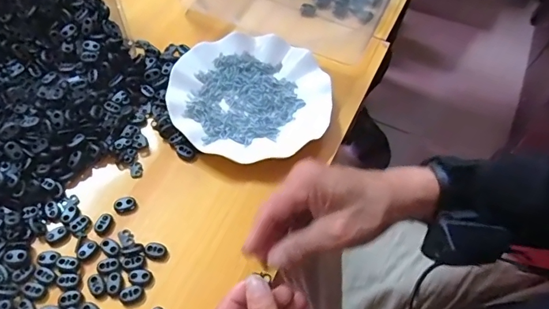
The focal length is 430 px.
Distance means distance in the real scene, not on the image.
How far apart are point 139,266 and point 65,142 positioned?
0.158 metres

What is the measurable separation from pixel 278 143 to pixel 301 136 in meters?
0.026

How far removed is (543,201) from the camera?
14.52 inches

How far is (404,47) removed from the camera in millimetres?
1351

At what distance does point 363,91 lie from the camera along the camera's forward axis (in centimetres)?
54.5

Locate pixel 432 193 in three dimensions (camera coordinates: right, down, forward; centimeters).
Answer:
(12.5, 3.2, 34.8)

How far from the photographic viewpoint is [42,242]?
39.5 centimetres

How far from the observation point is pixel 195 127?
46.3 cm

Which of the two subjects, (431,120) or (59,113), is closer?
(59,113)

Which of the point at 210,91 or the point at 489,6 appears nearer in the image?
the point at 210,91

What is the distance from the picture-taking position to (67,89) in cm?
48.2

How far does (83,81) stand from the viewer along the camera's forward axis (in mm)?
490

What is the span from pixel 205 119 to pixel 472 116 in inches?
38.37

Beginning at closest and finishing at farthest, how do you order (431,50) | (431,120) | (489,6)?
(431,120)
(431,50)
(489,6)

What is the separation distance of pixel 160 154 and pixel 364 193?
0.784 ft

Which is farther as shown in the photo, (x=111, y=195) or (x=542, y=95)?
(x=542, y=95)

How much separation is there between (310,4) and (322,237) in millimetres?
403

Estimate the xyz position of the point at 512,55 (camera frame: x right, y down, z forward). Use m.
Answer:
(0.740, -0.308, 1.404)

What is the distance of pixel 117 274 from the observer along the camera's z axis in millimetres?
384

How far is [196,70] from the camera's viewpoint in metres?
0.511

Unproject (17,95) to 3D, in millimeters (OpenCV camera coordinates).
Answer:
(-282, -65, 456)

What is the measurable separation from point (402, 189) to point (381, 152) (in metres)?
0.771

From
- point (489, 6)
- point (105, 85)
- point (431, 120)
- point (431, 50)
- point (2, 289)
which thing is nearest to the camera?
point (2, 289)
